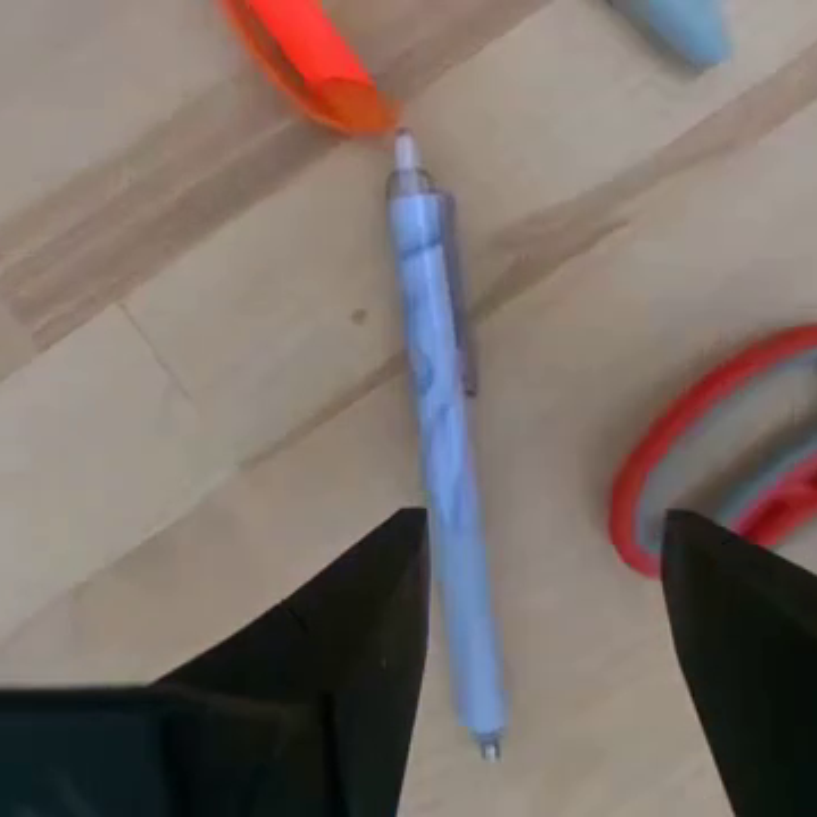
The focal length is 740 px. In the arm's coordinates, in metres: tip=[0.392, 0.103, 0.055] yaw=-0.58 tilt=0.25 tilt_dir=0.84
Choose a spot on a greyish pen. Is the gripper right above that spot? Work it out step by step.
Greyish pen: pixel (441, 409)
Spot straight below the gripper: (506, 461)
Offset right in the image ≈ -0.015 m
Offset up in the image ≈ 0.013 m
Image right, in the arm's axes = (cos(yaw), sin(yaw)) = (cos(-0.58), sin(-0.58)) = (0.836, -0.548)
Image up, in the arm's axes = (-sin(yaw), cos(yaw)) = (0.548, 0.836)
Move = offset right × image right + offset up × image up = -0.015 × (0.836, -0.548) + 0.013 × (0.548, 0.836) = (-0.005, 0.019) m
New position = tip + move = (0.392, 0.103) + (-0.005, 0.019) = (0.387, 0.122) m
Distance to move = √((-0.005)² + 0.019²) = 0.01965 m
Lined up (within 0.02 m)? 0.01965 < 0.02, so yes
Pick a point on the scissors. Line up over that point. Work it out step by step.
Scissors: pixel (809, 443)
Spot straight below the gripper: (506, 461)
Offset right in the image ≈ 0.069 m
Offset up in the image ≈ 0.004 m
Image right, in the arm's axes = (cos(yaw), sin(yaw)) = (cos(-0.58), sin(-0.58)) = (0.836, -0.548)
Image up, in the arm's axes = (-sin(yaw), cos(yaw)) = (0.548, 0.836)
Move = offset right × image right + offset up × image up = 0.069 × (0.836, -0.548) + 0.004 × (0.548, 0.836) = (0.060, -0.034) m
New position = tip + move = (0.392, 0.103) + (0.060, -0.034) = (0.452, 0.069) m
Distance to move = √(0.060² + (-0.034)²) = 0.069 m
Lined up before the move (within 0.02 m)? 0.069 ≥ 0.02, so no
